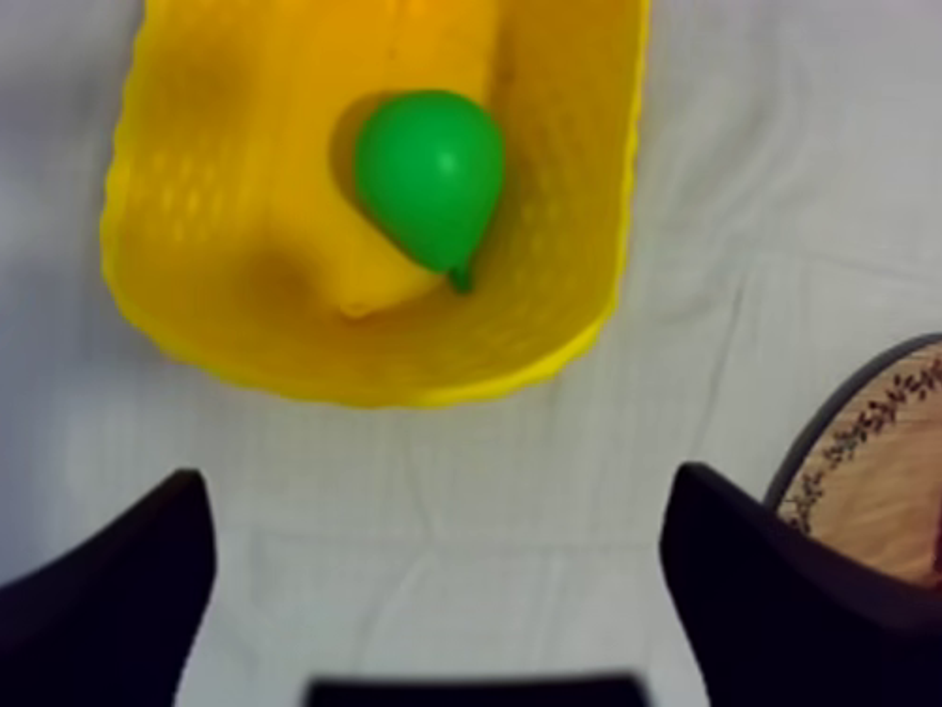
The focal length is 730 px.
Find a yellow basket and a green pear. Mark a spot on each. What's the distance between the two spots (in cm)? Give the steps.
Yellow basket: at (194, 282), depth: about 29.4 cm
Green pear: at (431, 175), depth: about 29.7 cm
Gap in the image plane: about 10.9 cm
Depth gap = 29.7 - 29.4 = 0.3 cm
Straight-line distance = sqrt(gap in the image plane^2 + depth gap^2) = sqrt(10.9^2 + 0.3^2) = 10.9 cm
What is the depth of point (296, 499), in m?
0.371
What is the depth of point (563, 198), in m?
0.303
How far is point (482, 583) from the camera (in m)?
0.382
